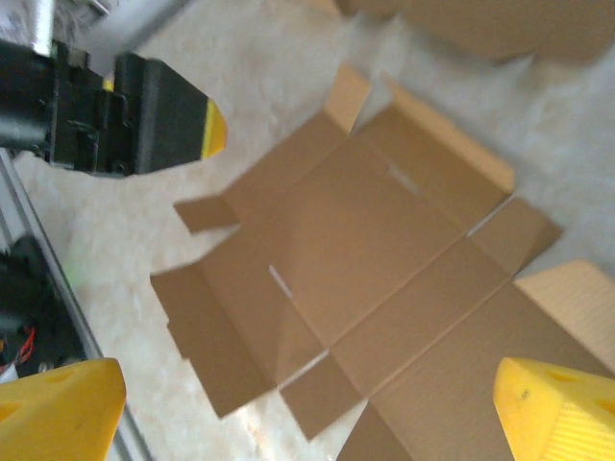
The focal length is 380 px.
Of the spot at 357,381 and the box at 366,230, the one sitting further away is the box at 366,230.
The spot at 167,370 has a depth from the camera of 0.347 meters.
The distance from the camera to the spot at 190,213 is 0.366 meters.
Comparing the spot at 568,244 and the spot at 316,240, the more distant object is the spot at 316,240.
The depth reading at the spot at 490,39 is 0.366 meters.
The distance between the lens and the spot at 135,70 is 0.190 meters.
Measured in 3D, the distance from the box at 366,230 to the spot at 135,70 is 0.219 meters.
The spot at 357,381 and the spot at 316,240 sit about 0.127 meters from each other.
